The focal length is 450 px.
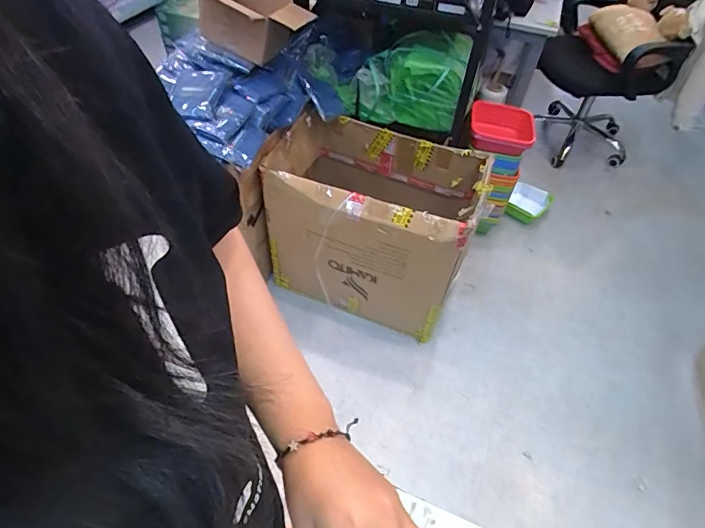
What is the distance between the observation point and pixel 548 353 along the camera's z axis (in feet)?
5.31

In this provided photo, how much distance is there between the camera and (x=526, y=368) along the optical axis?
1.56 meters

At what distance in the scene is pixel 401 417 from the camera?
4.486 feet

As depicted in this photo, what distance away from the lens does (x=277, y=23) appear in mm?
1136

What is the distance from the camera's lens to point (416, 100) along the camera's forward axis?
145.4cm

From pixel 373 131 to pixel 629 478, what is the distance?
1309mm

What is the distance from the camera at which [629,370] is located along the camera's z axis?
163.2 cm

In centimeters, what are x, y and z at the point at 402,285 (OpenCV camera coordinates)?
(15.1, 6.3, 135.8)

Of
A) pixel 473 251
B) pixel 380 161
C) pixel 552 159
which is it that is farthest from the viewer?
pixel 552 159

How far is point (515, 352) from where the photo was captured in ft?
5.21

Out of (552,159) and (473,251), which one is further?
(552,159)

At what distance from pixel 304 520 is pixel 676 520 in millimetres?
1462

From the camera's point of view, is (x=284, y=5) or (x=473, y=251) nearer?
(x=284, y=5)

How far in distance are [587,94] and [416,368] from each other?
1901 millimetres

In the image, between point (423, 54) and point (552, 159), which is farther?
point (552, 159)

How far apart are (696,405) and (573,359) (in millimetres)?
396

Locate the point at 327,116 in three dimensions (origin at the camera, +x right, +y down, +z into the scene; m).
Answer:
(-0.077, -0.458, 1.383)

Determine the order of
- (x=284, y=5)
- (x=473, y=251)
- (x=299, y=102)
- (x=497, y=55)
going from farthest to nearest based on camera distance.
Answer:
1. (x=497, y=55)
2. (x=473, y=251)
3. (x=299, y=102)
4. (x=284, y=5)

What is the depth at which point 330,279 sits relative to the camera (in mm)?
1479

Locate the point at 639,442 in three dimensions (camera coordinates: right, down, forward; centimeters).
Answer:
(92.9, 57.8, 145.5)

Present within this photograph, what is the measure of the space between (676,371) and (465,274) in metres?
0.83

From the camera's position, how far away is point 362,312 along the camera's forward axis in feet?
5.13

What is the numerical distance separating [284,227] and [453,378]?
731mm
